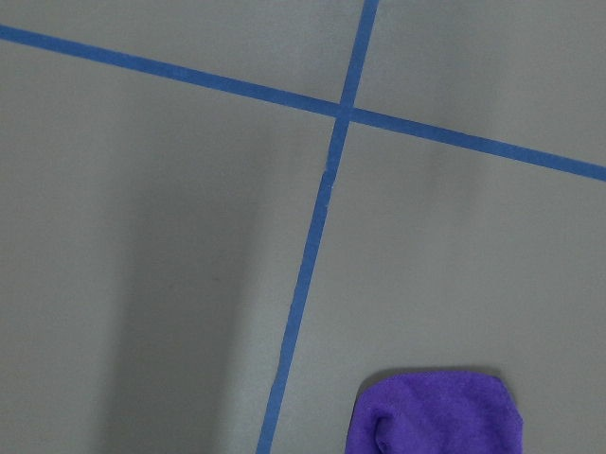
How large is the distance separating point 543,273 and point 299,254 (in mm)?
181

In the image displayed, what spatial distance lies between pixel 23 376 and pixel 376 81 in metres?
0.341

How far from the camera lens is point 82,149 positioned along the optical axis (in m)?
0.318

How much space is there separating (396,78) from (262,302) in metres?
0.190

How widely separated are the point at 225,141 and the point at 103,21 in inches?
4.80

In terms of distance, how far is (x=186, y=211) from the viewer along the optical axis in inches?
12.64

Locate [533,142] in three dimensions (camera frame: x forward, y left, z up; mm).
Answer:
(318, -167, 61)

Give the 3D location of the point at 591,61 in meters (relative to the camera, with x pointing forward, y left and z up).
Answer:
(0.315, -0.208, 0.119)

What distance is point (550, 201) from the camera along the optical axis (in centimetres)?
32.1

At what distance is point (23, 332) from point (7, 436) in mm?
82

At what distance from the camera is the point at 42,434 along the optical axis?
1.080ft

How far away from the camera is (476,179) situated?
1.050ft

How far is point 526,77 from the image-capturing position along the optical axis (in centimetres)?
31.6

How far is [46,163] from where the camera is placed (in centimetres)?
31.9

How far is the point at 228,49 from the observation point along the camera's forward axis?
1.031 feet

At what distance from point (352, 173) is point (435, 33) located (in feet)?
0.380

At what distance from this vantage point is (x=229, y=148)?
31.8 cm

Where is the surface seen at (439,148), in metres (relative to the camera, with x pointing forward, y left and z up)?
(0.319, -0.099, 0.056)
